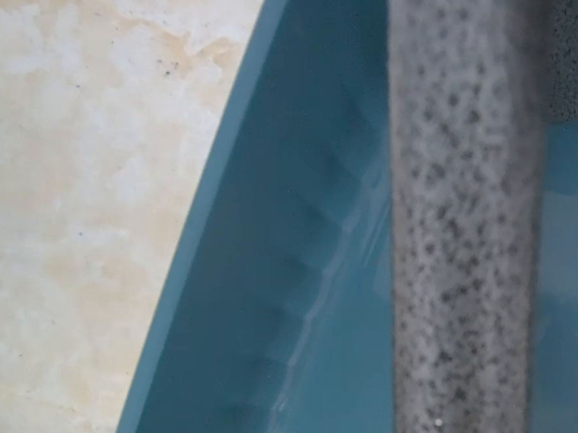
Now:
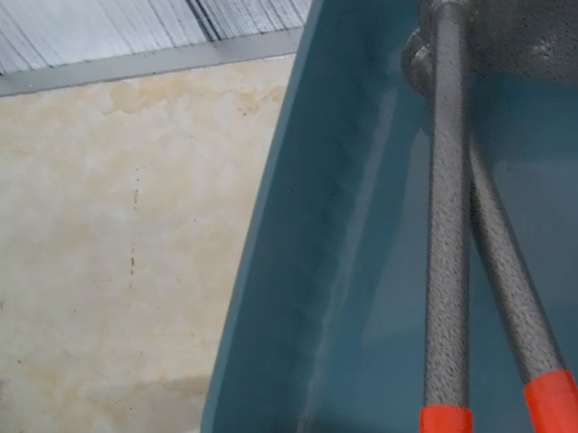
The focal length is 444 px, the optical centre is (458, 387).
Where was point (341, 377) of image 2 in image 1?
out of view
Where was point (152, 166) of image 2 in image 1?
[15, 121]
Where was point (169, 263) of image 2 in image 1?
[39, 292]
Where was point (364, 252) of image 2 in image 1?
[328, 361]
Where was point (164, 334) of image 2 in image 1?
[30, 399]
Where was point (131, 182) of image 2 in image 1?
out of view
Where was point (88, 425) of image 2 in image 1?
out of view
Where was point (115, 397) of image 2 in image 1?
out of view
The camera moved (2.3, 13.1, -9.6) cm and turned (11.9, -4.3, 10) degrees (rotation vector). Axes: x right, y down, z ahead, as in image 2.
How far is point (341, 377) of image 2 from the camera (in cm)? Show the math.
Same point in image 1: out of view, so can't triangulate
Depth by eye ≈ 30.2 cm
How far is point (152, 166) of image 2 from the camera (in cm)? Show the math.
Same point in image 1: (15, 121)
Lens distortion: small, but non-square pixels can throw off triangulation
Depth by eye ≈ 36.2 cm
